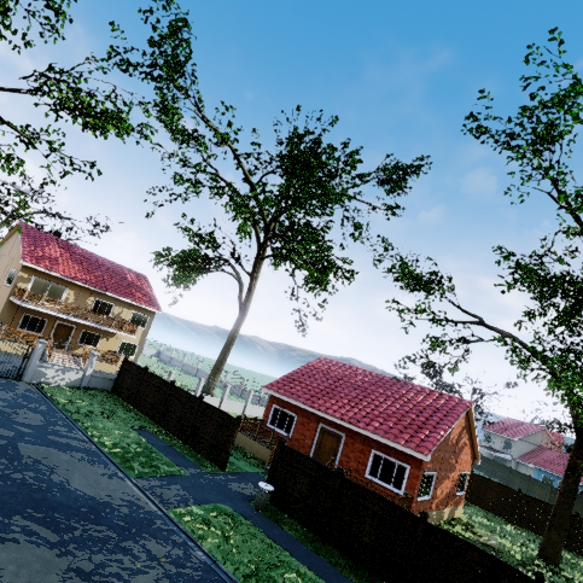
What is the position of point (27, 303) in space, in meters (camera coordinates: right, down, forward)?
(-19.99, 0.95, 27.29)

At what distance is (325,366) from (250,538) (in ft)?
53.0

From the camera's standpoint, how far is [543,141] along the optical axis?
20369 mm

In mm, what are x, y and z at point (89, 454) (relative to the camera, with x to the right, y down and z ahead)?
(-7980, 6440, 14559)

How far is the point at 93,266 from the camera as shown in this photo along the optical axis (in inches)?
1380

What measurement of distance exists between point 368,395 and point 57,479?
687 inches

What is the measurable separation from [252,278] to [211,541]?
29835 mm

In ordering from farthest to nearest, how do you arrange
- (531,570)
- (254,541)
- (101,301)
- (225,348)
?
1. (225,348)
2. (101,301)
3. (531,570)
4. (254,541)

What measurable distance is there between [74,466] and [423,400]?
1866 cm

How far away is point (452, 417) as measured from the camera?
21820 millimetres

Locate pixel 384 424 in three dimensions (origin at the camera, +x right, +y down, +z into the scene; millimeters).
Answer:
(4808, 7072, 21171)

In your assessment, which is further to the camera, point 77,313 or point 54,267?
point 77,313

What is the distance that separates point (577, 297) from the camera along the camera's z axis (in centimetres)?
2811

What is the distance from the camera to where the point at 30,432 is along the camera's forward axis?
47.3 ft

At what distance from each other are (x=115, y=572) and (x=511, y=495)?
103ft

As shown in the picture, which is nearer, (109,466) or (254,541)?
(254,541)

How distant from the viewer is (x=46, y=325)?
30414 mm

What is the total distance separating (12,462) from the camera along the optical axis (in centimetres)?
1163

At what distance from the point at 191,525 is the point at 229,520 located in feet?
5.38

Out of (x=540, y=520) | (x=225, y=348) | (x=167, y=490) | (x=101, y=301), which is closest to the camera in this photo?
(x=167, y=490)

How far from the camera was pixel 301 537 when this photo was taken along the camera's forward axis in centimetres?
1389

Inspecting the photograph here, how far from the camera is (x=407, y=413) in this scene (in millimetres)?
22308
